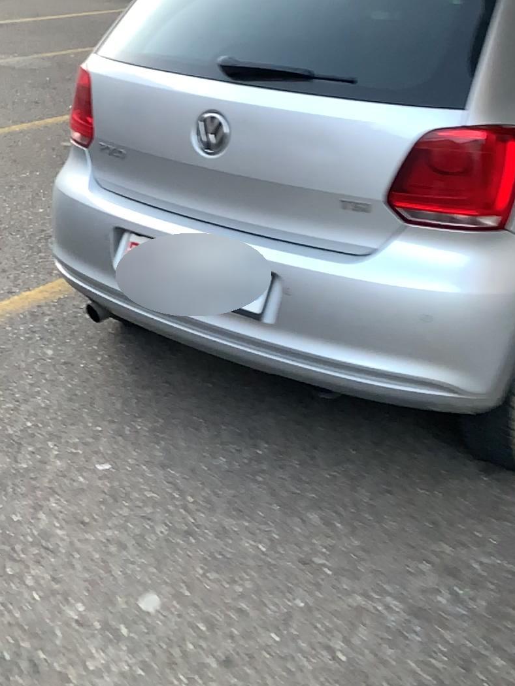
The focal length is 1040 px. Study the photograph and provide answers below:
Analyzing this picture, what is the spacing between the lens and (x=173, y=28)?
2866 millimetres

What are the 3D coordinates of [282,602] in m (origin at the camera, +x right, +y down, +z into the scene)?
(0.05, 0.57, 2.41)

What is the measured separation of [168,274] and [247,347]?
0.31m

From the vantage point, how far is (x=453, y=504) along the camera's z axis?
285cm

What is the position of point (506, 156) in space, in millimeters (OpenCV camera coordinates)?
(571, -427, 2386)

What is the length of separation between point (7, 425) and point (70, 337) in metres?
0.64

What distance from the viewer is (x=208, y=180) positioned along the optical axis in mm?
2738

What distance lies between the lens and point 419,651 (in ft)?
7.49

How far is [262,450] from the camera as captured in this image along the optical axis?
303 centimetres

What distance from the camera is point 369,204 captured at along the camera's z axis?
2.56m

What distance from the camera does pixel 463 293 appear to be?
2.42 metres

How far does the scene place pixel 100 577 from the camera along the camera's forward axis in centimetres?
245

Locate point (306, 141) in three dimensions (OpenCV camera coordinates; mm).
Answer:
(120, -491, 2519)

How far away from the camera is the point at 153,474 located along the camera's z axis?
289 centimetres

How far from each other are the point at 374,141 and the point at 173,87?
57 centimetres
